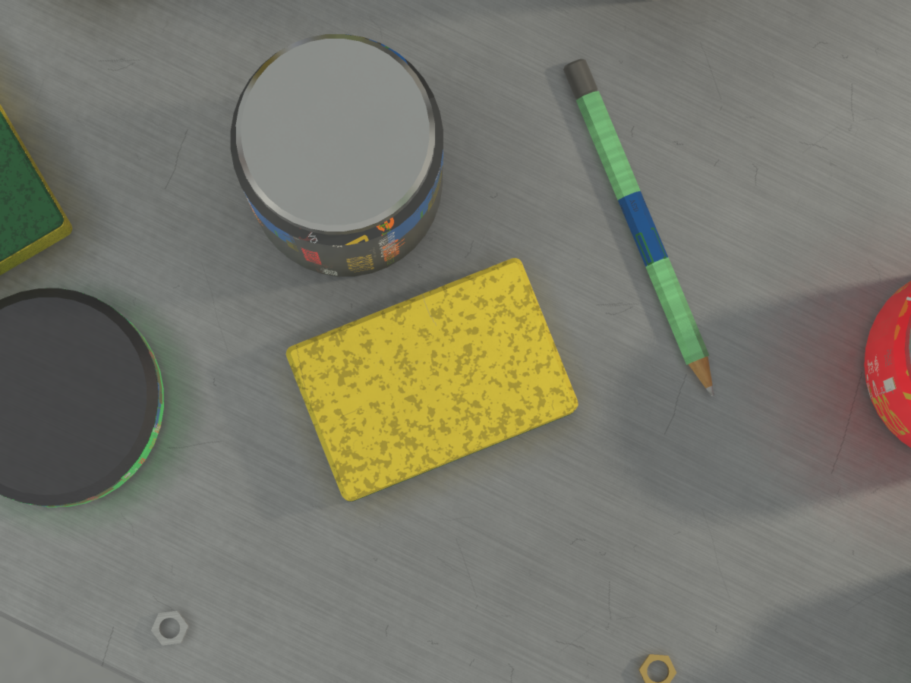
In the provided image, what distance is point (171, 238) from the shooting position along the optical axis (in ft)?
4.14

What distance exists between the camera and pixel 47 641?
1893 millimetres

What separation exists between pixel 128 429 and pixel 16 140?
0.12 m

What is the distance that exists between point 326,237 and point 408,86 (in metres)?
0.06

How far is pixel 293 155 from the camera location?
3.676 feet

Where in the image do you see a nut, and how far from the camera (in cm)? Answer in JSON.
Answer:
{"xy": [158, 627], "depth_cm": 124.4}

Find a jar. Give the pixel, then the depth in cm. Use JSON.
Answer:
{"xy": [339, 153], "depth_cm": 112.1}

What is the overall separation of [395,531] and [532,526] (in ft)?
0.18

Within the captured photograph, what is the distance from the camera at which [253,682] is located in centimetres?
125.0

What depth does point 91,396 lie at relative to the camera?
122.3cm

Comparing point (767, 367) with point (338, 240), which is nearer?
point (338, 240)

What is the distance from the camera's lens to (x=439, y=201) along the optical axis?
124.3cm

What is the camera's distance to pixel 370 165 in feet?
3.68

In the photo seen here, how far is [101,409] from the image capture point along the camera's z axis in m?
1.22

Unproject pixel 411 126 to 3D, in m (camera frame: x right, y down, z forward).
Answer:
(-0.016, -0.077, 1.122)

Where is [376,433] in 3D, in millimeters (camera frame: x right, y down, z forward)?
(-31, 36, 1227)

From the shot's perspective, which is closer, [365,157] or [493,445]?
[365,157]

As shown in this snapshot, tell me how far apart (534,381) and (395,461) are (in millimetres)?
62
